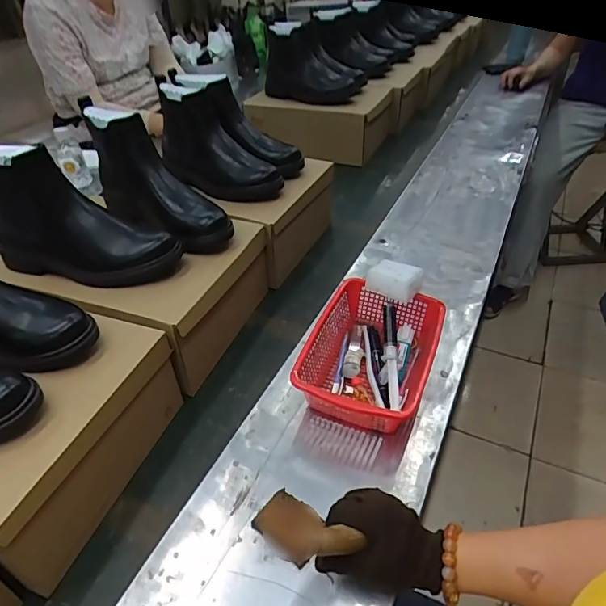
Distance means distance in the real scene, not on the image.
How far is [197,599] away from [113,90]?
1334mm

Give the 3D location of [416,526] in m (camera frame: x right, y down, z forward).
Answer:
(0.108, 0.212, 0.445)

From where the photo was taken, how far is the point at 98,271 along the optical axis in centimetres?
61.8

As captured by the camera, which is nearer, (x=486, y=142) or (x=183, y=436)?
(x=183, y=436)

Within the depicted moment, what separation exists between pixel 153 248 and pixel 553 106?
1750mm

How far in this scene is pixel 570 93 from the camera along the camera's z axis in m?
1.837

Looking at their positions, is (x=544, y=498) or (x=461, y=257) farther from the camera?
(x=544, y=498)

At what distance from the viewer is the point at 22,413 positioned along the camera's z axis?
44.3cm

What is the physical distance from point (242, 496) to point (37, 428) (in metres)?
0.219

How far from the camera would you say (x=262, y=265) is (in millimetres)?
777

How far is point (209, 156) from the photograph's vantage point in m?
0.805

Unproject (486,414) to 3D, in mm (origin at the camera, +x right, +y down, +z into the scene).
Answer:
(588, 360, 1511)

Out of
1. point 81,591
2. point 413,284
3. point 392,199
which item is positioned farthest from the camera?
point 392,199

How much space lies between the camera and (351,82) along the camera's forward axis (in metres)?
1.160

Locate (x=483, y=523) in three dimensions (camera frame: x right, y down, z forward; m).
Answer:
(0.479, 0.584, 1.246)

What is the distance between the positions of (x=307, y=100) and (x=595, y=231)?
173.0 centimetres

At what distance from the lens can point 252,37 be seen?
1.802 m

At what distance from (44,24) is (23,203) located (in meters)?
0.856

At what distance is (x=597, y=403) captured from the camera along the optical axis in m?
1.538

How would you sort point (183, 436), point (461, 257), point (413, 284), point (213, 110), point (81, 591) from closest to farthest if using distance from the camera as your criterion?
point (81, 591)
point (183, 436)
point (413, 284)
point (213, 110)
point (461, 257)

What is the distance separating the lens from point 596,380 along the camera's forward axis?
161.0cm

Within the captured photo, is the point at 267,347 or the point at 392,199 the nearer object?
the point at 267,347

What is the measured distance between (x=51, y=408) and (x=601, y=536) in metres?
0.509
